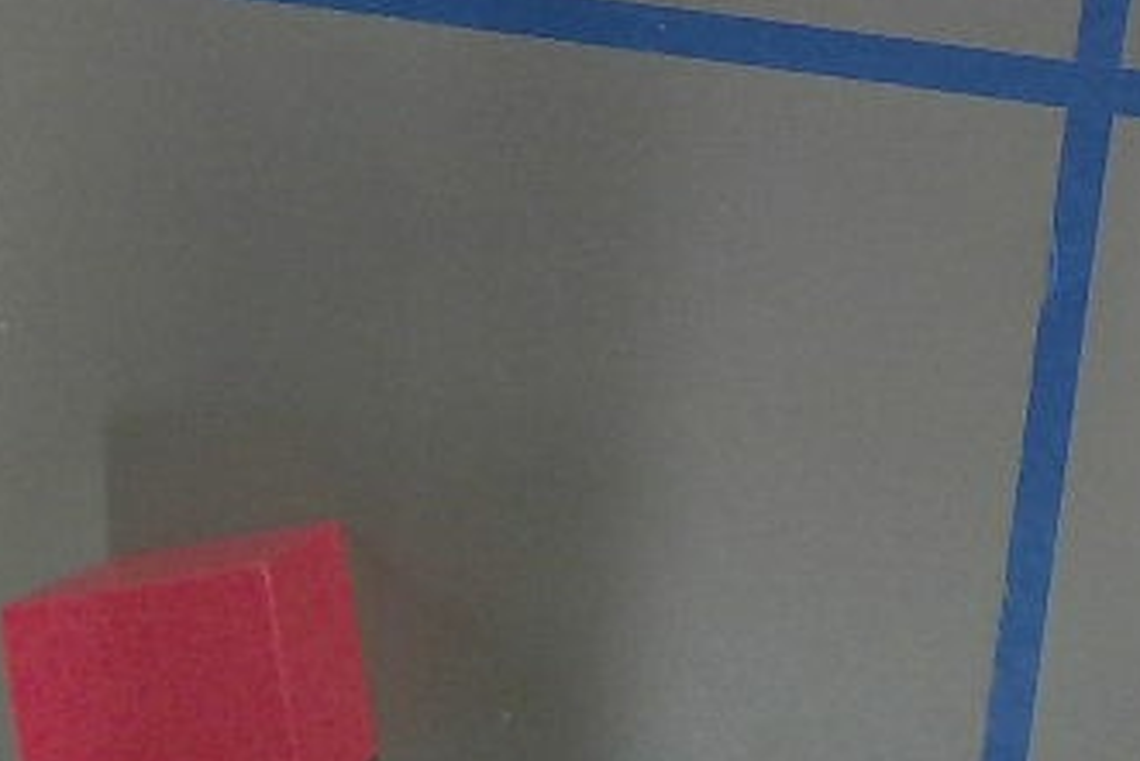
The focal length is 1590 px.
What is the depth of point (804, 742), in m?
0.345
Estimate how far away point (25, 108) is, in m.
0.336
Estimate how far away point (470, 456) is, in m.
0.341
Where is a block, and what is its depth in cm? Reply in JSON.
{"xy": [187, 683], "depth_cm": 29.0}
